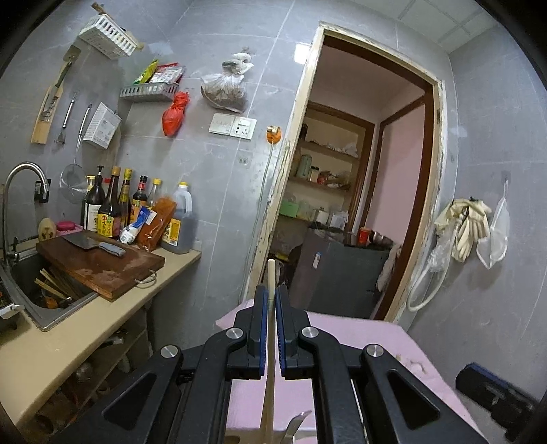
(1) Camera distance of the surface at (102,212)? Answer in feet.
Solution: 1.8 ft
(2) Camera distance of the surface at (360,99)? Answer in feet.
Solution: 5.7 ft
(3) Camera distance of the surface at (306,253)? Answer in feet.
Solution: 4.9 ft
(4) Camera distance of the surface at (355,220)? Answer in feet.
Solution: 6.4 ft
(5) Camera distance of the surface at (325,181)? Answer in feet.
Solution: 6.6 ft
(6) Camera distance of the surface at (285,244)? Answer in feet.
Solution: 6.7 ft
(7) Depth of the surface at (322,74) from the viewer? Answer in feet.
Solution: 5.1 ft
